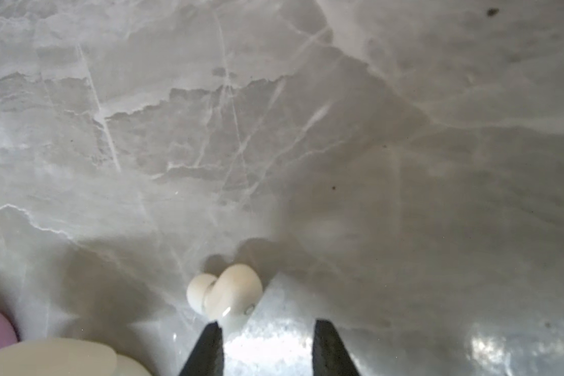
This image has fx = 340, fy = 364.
Operator: Estimate the camera's range to the white earbud. Measure in millimeters.
Robot: 108 mm
Operator: Does the white earbud surpass 40 mm in width? Write 1 for yes and 0 for no.
Robot: 0
